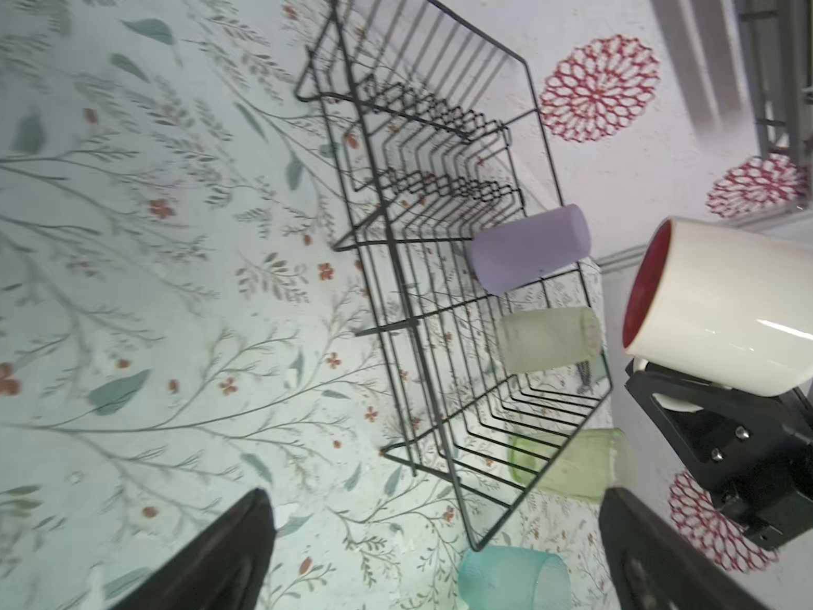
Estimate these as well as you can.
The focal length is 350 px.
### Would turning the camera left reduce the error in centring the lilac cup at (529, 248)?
No.

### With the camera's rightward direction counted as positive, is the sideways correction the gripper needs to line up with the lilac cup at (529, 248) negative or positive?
Positive.

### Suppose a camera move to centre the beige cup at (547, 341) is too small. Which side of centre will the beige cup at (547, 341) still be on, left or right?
Right.

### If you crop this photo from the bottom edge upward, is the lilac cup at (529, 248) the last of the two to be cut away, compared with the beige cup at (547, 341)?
Yes.

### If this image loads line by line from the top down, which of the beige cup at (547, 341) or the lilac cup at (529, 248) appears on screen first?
The lilac cup.

